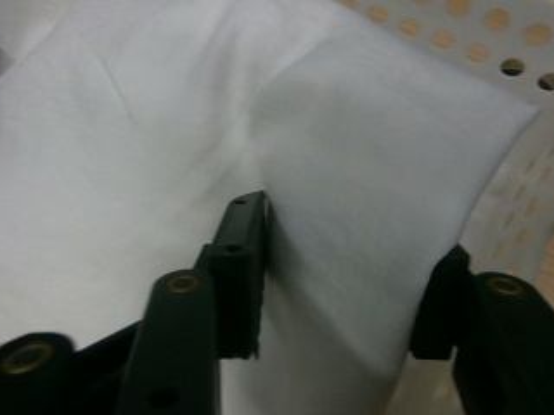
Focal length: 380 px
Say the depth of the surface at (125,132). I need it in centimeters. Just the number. 19.1
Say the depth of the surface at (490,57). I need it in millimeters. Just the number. 149
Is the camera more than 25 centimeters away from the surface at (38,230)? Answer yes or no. no
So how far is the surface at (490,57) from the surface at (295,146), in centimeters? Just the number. 8.9
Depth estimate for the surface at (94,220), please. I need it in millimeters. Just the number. 180
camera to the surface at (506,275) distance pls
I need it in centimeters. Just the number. 7.2
